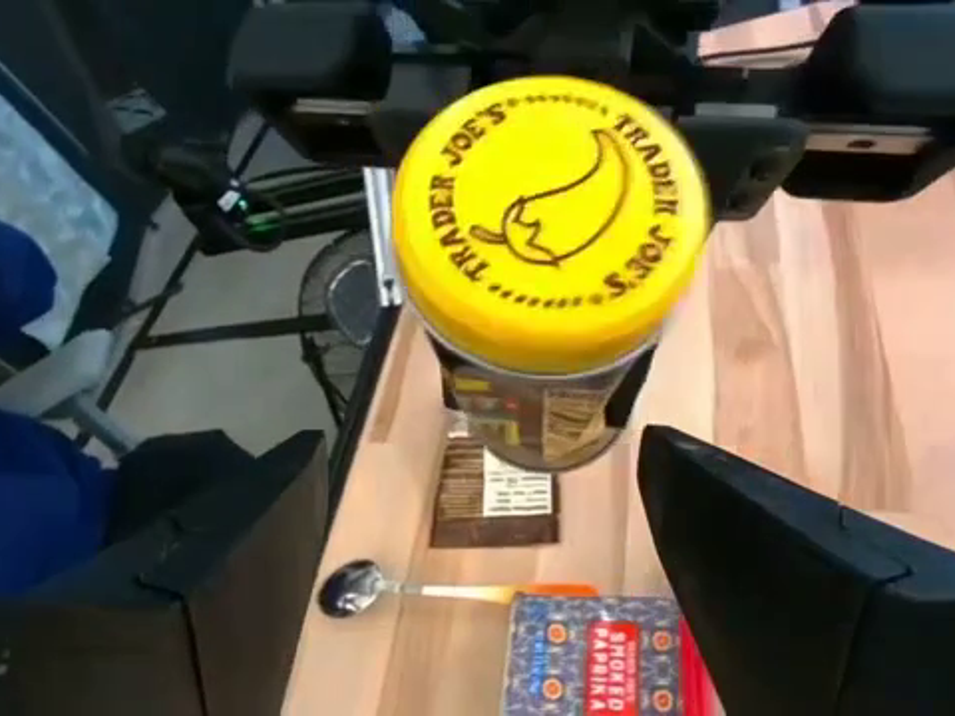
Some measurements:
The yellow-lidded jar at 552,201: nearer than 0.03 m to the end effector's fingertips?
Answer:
No
